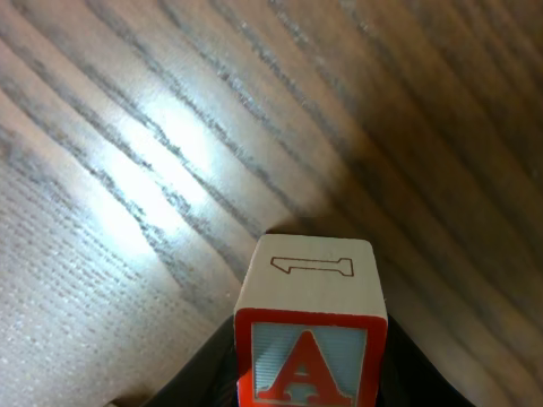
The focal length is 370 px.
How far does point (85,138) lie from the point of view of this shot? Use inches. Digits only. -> 3.8
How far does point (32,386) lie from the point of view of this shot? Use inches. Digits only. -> 5.7
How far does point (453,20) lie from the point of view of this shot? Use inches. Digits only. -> 2.8
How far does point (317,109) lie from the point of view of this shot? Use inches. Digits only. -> 3.3
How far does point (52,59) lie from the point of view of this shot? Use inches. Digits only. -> 3.5
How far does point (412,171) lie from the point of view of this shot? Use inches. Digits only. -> 3.4
